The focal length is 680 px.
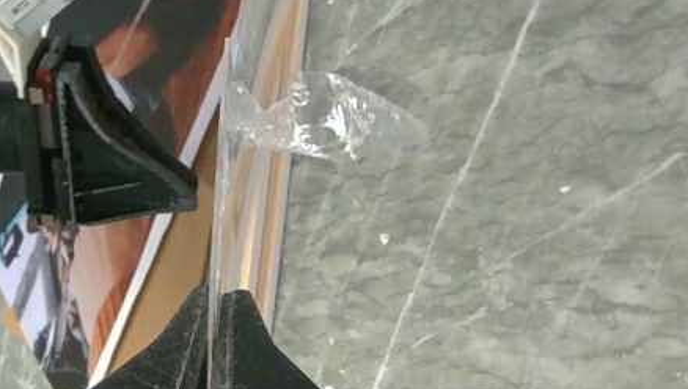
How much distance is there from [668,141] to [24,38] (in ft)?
1.000

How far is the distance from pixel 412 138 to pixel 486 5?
74mm

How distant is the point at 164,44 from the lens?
508mm

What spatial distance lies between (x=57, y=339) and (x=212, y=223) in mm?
249

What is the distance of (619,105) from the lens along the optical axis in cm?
30.3

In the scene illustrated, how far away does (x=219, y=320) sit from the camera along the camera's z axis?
11.6 cm

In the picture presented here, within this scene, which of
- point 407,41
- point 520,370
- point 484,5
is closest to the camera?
point 520,370

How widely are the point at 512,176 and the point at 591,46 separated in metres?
0.065

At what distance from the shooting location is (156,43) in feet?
1.697

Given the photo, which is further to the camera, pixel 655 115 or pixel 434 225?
pixel 434 225

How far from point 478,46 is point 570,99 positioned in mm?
55

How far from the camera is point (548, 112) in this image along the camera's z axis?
322 mm

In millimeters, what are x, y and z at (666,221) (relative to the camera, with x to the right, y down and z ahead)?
(126, 11, 289)

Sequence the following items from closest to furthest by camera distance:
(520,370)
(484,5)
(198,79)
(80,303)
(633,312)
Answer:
(633,312) → (520,370) → (484,5) → (198,79) → (80,303)

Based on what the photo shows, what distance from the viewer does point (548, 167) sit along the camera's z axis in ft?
1.050

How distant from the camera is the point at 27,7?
1.086ft

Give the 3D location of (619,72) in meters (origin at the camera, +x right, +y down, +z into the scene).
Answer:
(0.113, -0.051, 0.304)

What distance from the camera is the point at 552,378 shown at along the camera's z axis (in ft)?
1.021

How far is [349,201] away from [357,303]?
5.7 cm

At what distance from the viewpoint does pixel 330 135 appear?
1.305ft

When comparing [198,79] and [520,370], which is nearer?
[520,370]

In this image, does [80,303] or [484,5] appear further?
[80,303]

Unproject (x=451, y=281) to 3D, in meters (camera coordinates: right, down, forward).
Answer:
(0.052, 0.043, 0.346)
